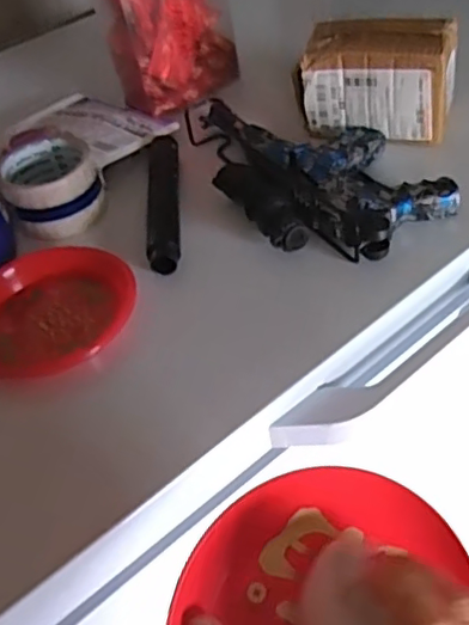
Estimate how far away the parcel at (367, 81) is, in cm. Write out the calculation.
Opposite edges: (298, 73), (455, 72)
Real span ≈ 16.0 cm
Span in pixels = sqrt((455 - 298)^2 + (73 - 72)^2) = 157 px
Focal length ≈ 690 px
Depth = focal length * real span / span in pixels = 690 * 16.0 / 157 = 70.3 cm
